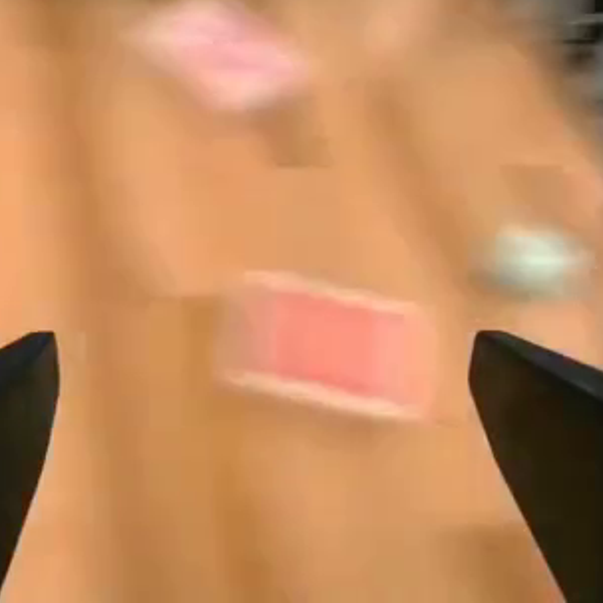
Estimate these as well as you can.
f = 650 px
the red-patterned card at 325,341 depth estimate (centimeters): 34.5
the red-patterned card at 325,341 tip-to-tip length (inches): 4.0
